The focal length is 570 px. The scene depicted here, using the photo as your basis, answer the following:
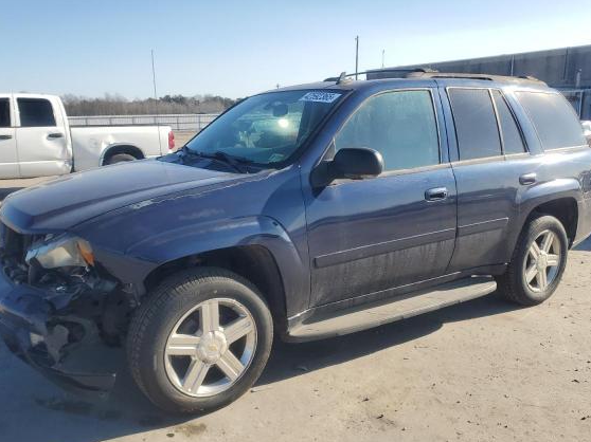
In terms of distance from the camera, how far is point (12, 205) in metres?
3.39

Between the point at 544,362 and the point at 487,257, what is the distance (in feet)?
2.97

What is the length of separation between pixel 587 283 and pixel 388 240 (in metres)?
3.00

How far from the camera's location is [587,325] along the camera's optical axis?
179 inches

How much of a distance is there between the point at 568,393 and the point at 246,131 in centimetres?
275

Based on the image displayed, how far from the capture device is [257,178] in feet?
10.9

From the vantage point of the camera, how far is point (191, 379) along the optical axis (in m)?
3.06

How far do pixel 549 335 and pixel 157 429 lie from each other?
299 centimetres

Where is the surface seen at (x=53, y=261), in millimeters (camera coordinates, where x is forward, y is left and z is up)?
(2930, 1264, -213)

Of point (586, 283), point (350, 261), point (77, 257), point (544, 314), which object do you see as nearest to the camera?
point (77, 257)

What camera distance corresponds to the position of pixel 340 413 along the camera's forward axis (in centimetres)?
320

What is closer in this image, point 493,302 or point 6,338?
point 6,338

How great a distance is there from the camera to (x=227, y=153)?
156 inches

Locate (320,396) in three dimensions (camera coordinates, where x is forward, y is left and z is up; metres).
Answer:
(3.40, -0.15, -1.06)

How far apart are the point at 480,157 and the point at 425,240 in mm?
892

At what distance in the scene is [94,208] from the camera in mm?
3019

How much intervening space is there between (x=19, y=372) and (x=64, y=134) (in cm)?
789

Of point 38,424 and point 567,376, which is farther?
point 567,376

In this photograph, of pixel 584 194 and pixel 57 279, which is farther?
pixel 584 194

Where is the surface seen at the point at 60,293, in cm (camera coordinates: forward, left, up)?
(284, 119, -37)

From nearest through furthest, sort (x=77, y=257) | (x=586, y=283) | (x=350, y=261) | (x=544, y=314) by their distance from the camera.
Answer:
(x=77, y=257)
(x=350, y=261)
(x=544, y=314)
(x=586, y=283)

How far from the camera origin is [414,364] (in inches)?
151

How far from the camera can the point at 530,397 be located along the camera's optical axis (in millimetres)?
3412
